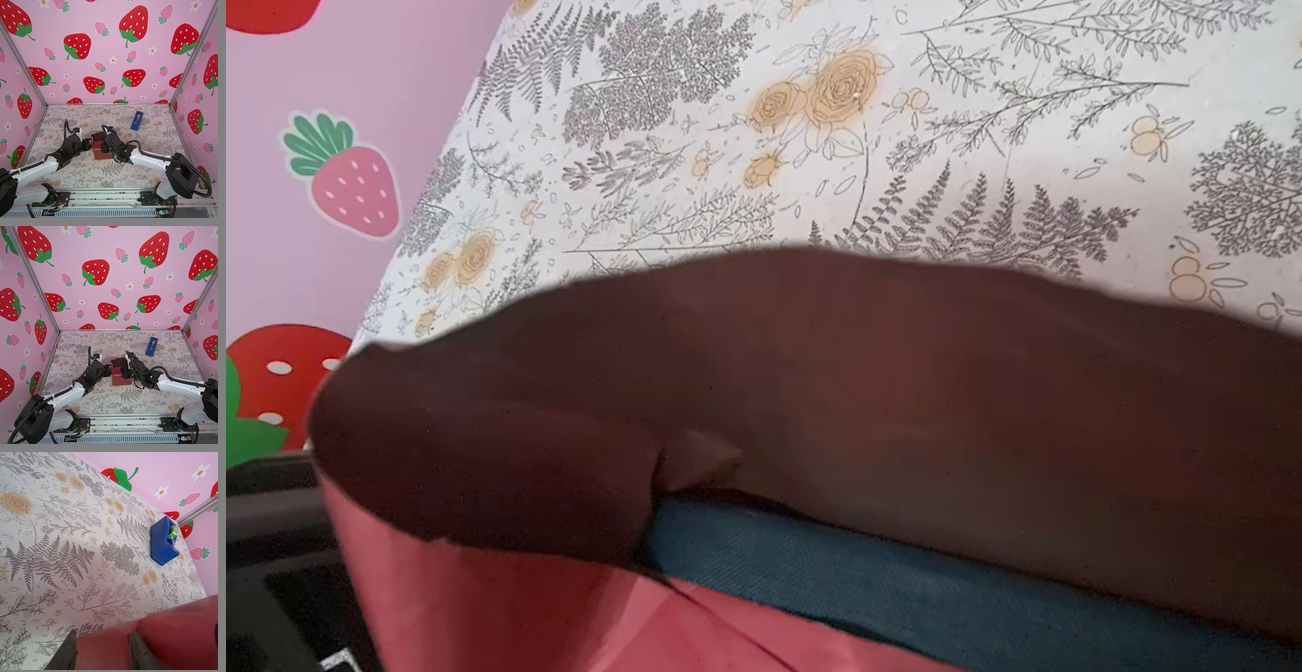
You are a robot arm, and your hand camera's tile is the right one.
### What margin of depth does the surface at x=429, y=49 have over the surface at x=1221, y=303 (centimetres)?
42.0 cm

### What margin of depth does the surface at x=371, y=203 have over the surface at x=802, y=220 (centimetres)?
27.3 cm

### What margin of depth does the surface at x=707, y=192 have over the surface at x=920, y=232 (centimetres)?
8.8 cm

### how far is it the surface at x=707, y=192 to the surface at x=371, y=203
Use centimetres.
37.5 cm

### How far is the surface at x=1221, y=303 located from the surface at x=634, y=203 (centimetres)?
30.9 cm

